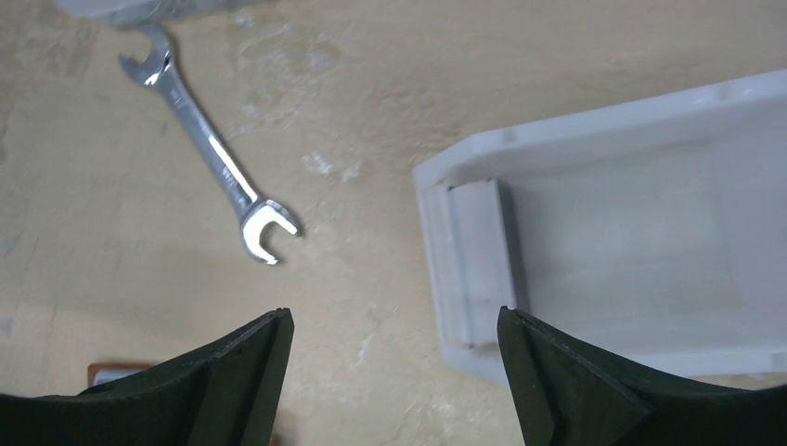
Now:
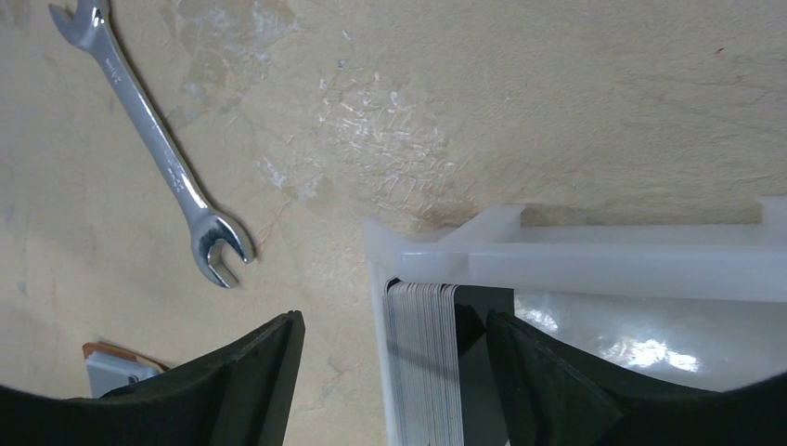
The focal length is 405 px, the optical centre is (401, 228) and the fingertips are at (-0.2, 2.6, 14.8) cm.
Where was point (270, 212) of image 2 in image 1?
[316, 195]
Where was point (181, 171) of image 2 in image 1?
[233, 171]
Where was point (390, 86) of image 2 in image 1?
[415, 93]
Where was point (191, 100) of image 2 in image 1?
[248, 117]
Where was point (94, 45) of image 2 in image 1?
[159, 83]
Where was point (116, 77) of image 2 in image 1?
[178, 104]
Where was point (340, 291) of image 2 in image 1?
[379, 248]
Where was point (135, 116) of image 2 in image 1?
[192, 132]
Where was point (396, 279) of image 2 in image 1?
[451, 186]
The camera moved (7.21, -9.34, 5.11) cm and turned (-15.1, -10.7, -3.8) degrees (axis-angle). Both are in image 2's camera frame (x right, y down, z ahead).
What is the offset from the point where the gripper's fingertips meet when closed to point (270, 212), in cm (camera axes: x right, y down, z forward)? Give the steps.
Same point in image 1: (316, 195)
Lens distortion: small
Without the rotation = (316, 195) rotated by (15.1, 10.7, 3.8) degrees = (397, 81)
Shift in y = 81 − 212 = -131 px
Pixels from centre = 81 − 228 = -147 px
Depth = (focal length × move down − pixels from centre × move ahead) / shift = (405 × (-9.34) − (-147) × 5.11) / (-131) = (-3782.7 − (-751.17)) / (-131) = -3031.53 / (-131) = 23.1 cm
Right of the camera = (x − centre x) × depth / focal length = (270 − 401) × 23.1 / 405 = -7.5 cm
Down from the camera = (y − centre y) × depth / focal length = (212 − 228) × 23.1 / 405 = -0.9 cm
From the fingertips = (right, down, depth) − fingertips = (-7.5, -0.9, 23.1) − (-0.2, 2.6, 14.8) = (-7.3, -3.5, 8.3) cm
Between the fingers? no
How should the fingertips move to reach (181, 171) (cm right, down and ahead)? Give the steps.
Same point in image 1: (233, 171)
Lens distortion: small
Without the rotation = (233, 171) rotated by (15.1, 10.7, 3.8) degrees = (315, 53)
Shift in x = 315 − 181 = 134 px
Pixels from centre = 315 − 401 = -86 px
Depth = (focal length × move right − pixels from centre × move ahead) / shift = (405 × 7.21 − (-86) × 5.11) / 134 = (2920.05 − (-439.46)) / 134 = 3359.51 / 134 = 25.1 cm
Right of the camera ≈ -13.8 cm
Down from the camera ≈ -3.6 cm
From the fingertips = (right, down, depth) − fingertips = (-13.8, -3.6, 25.1) − (-0.2, 2.6, 14.8) = (-13.6, -6.2, 10.3) cm
Between the fingers? no
